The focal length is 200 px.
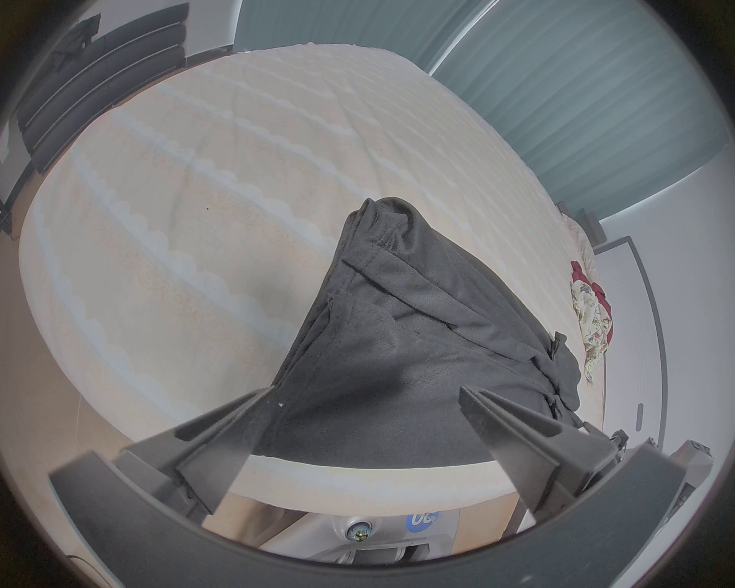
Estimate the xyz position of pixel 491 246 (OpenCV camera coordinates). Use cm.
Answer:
(19.7, -7.5, 27.8)

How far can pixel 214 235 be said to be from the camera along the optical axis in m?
0.12

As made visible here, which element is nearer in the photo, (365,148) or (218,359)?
(218,359)

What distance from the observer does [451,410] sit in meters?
0.15

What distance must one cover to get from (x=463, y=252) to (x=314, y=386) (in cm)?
20.7

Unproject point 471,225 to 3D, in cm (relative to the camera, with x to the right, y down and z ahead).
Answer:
(15.6, -10.2, 26.6)

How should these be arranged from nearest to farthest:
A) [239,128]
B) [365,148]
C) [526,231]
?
1. [239,128]
2. [365,148]
3. [526,231]

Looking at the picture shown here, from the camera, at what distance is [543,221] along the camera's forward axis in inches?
21.85

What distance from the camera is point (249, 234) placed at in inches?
5.11

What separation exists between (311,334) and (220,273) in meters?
0.07

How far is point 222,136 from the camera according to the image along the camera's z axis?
0.454 ft

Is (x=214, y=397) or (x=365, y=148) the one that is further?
(x=365, y=148)

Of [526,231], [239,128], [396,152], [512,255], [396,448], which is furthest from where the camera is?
[526,231]

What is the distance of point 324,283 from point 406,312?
0.228 feet

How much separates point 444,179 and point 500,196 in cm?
21.8

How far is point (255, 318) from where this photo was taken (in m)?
0.12

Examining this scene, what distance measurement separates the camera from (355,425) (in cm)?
11.7

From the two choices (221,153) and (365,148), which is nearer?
(221,153)

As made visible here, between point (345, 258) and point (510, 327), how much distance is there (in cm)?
20.8

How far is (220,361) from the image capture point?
101mm

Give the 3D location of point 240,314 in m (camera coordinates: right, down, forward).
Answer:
(-0.081, 0.013, 0.114)

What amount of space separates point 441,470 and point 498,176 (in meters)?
0.64

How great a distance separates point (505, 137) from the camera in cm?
96.8
